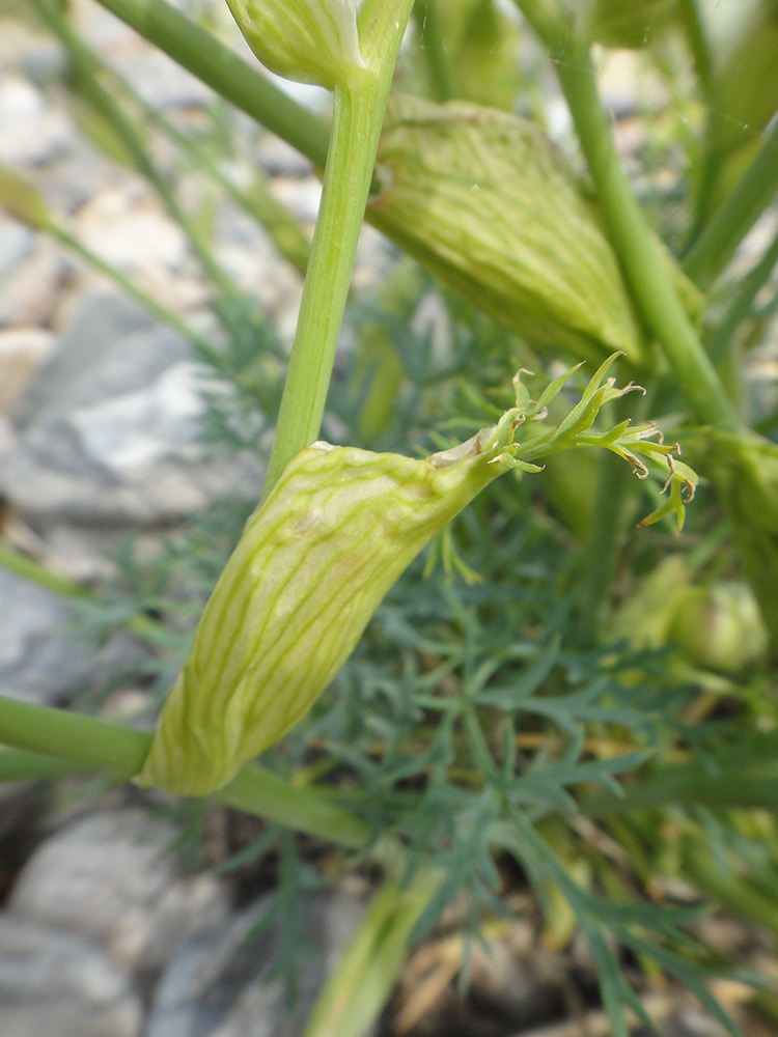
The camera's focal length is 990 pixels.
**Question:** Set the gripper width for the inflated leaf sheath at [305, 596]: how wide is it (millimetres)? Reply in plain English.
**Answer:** In reality, the inflated leaf sheath at [305, 596] is 15 mm wide.

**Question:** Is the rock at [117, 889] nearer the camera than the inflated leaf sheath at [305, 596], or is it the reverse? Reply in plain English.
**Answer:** Of the rock at [117, 889] and the inflated leaf sheath at [305, 596], the one in front from the camera's view is the inflated leaf sheath.

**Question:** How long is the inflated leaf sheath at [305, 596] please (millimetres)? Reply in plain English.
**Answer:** The actual length of the inflated leaf sheath at [305, 596] is close to 53 mm.

